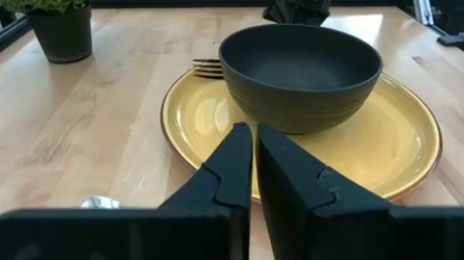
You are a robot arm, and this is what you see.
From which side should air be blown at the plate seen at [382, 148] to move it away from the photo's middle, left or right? left
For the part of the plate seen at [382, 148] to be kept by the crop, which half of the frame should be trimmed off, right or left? left
